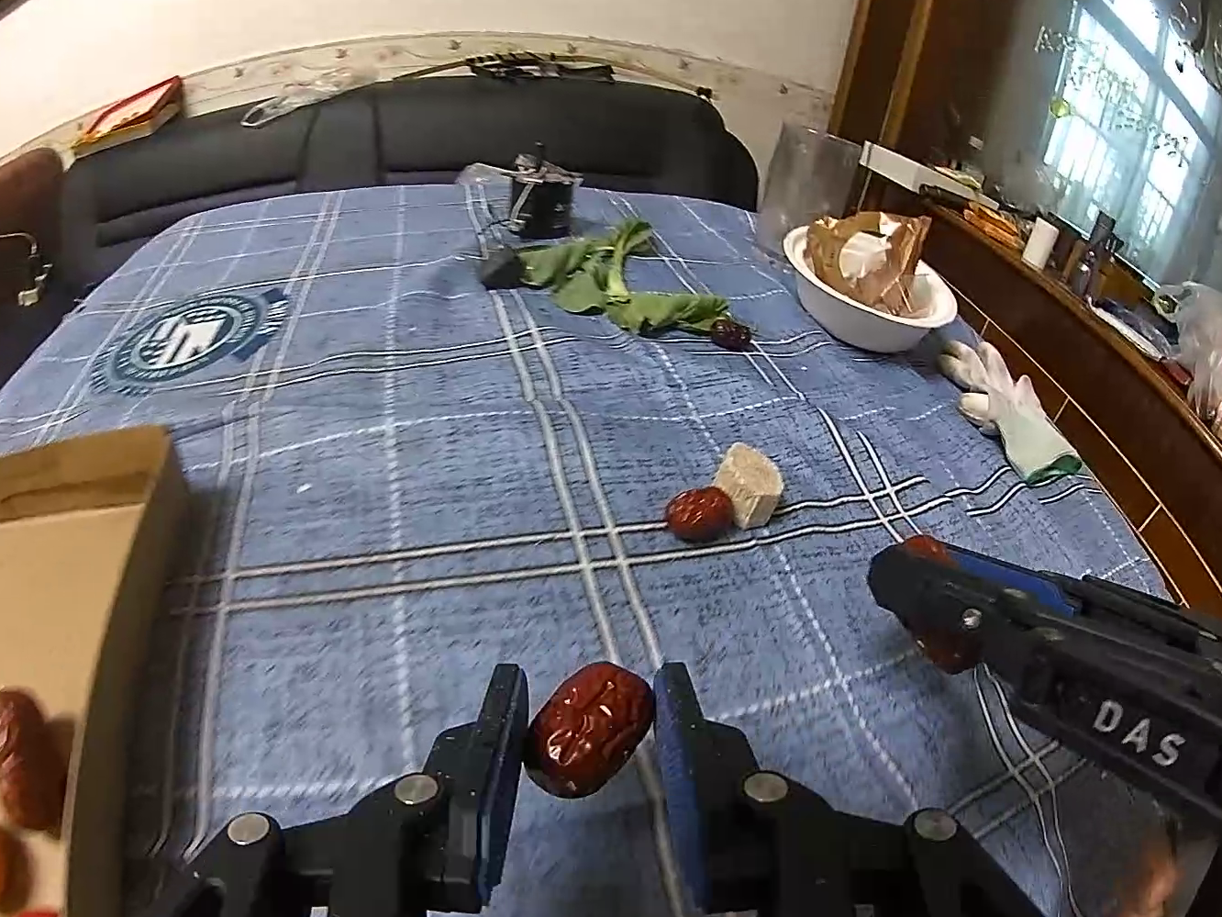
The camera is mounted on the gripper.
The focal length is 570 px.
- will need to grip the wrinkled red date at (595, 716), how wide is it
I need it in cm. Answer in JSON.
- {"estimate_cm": 2.0}
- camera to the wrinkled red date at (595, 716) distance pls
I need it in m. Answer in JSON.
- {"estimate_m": 0.108}
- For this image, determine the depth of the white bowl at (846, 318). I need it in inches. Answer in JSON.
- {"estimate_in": 14.0}
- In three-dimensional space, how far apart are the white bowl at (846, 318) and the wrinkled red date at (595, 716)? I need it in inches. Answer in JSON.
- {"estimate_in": 14.3}
